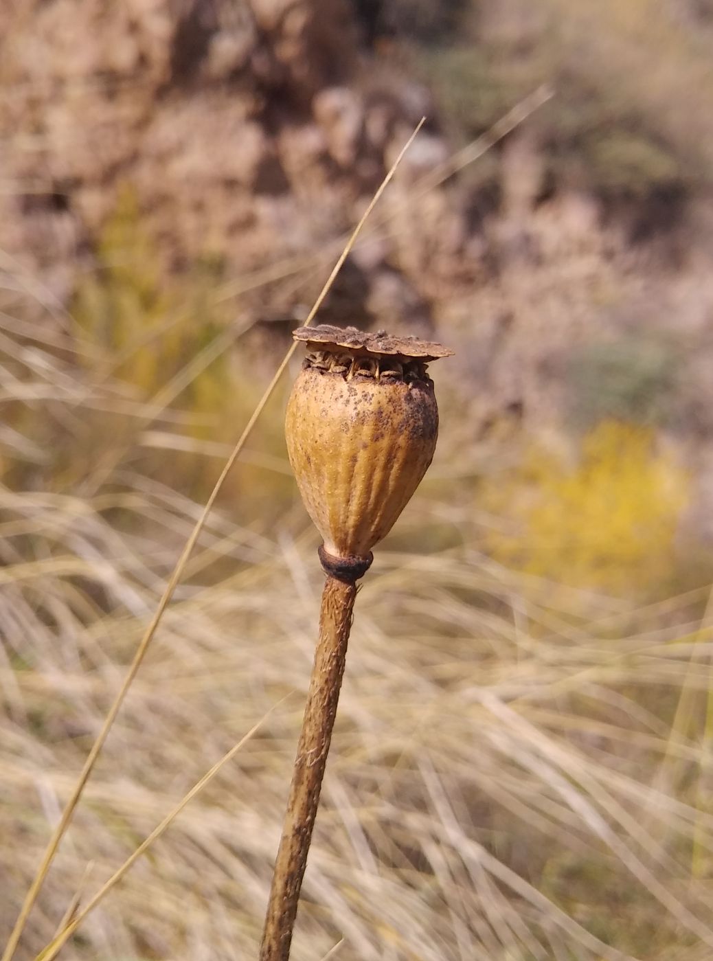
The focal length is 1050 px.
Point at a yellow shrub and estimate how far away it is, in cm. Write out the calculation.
Position in the image: (593, 511)
Edge pixels: (487, 534), (687, 496)
Size in the image = sqrt((687 - 487)^2 + (534 - 496)^2) = 204 px
True size ≈ 38.0 cm
Distance from the camera = focal length * true size / size in the image = 1050 * 38.0 / 204 = 195.6 cm
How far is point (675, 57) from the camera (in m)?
2.420
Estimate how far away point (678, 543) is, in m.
2.026
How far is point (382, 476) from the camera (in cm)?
71.8
